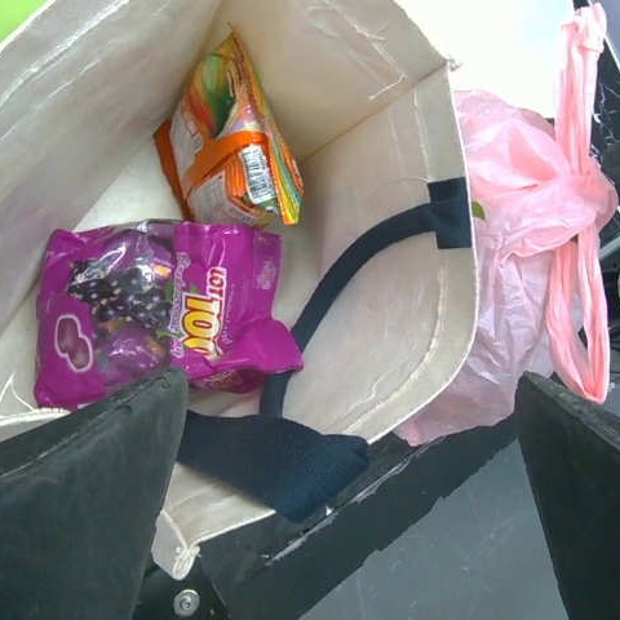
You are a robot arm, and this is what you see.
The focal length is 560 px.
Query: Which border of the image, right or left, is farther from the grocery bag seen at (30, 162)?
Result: right
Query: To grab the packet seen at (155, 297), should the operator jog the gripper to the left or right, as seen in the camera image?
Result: left
